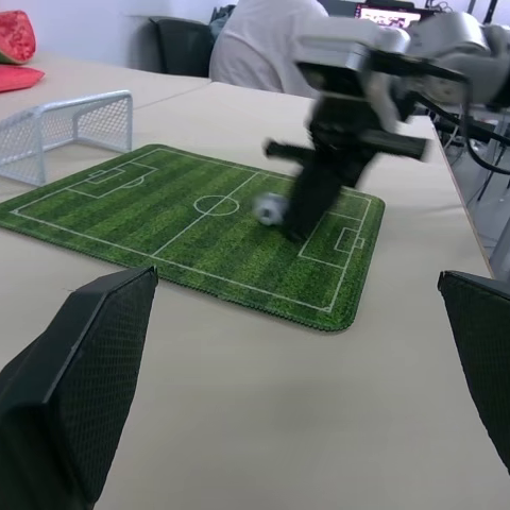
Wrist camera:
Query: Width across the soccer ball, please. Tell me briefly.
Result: 0.022 meters, roughly.
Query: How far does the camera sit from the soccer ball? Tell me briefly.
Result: Roughly 0.286 meters.
